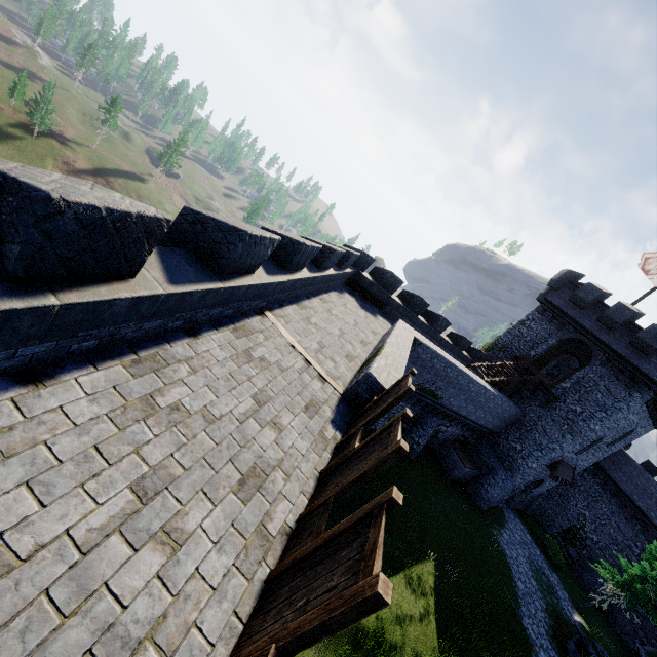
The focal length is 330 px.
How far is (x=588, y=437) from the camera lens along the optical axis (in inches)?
925

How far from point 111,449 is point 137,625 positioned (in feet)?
5.35

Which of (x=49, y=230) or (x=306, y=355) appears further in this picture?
(x=306, y=355)

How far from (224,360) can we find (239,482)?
7.43 feet

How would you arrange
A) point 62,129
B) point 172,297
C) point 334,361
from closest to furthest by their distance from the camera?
point 172,297 → point 334,361 → point 62,129

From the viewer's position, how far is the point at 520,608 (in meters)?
18.2

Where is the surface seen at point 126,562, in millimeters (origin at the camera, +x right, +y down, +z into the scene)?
(-1854, 2147, 3020)

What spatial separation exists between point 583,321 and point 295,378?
88.2 ft

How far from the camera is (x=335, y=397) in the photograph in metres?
8.02

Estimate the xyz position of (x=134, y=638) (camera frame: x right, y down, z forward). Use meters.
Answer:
(-1.59, 2.54, 2.70)

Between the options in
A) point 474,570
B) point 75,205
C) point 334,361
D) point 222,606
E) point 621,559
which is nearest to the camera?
point 75,205

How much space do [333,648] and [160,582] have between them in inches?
458

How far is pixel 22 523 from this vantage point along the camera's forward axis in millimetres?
2705

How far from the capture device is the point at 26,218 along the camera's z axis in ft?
8.82

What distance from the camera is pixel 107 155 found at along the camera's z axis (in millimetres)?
72125

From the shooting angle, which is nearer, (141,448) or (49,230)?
(49,230)

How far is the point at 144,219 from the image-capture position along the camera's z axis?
137 inches

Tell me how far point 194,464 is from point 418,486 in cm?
1938

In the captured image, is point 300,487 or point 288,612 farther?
point 300,487

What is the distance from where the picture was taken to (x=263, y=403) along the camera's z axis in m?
5.96

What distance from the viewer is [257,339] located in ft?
24.1

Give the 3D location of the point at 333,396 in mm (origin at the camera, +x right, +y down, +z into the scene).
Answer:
(112, 1660, 7988)

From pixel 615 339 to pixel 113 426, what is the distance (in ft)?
98.3
